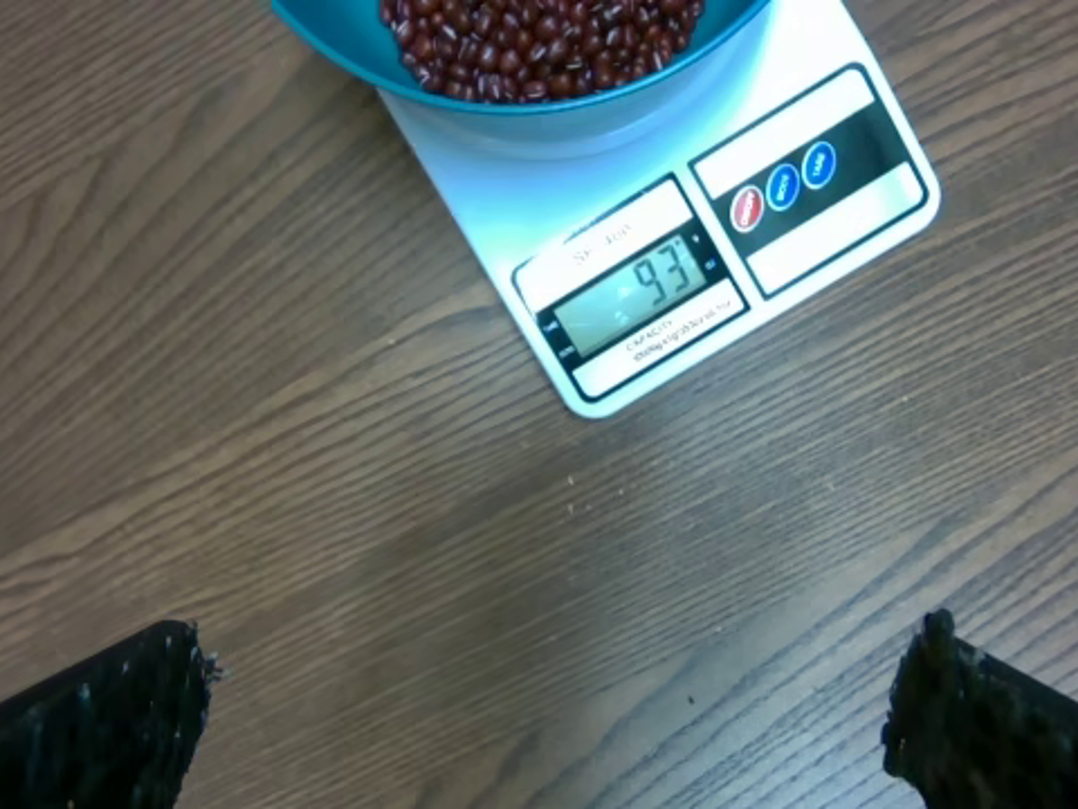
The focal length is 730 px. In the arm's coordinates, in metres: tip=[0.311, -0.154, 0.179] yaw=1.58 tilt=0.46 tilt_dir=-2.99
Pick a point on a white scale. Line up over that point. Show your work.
White scale: pixel (661, 225)
Spot straight below the gripper: (592, 493)
Error right in the picture ~ 0.023 m
Error up in the picture ~ 0.097 m
Picture right, in the arm's axes = (cos(yaw), sin(yaw)) = (cos(1.58), sin(1.58)) = (-0.009, 1.000)
Picture up, in the arm's axes = (-sin(yaw), cos(yaw)) = (-1.000, -0.009)
Move = error right * picture right + error up * picture up = 0.023 * (-0.009, 1.000) + 0.097 * (-1.000, -0.009) = (-0.097, 0.022) m
Goal = tip + move = (0.311, -0.154) + (-0.097, 0.022) = (0.214, -0.132) m
Distance to move = sqrt((-0.097)**2 + 0.022**2) = 0.099 m
Already lined up (within 0.02 m)? 0.099 >= 0.02, so no
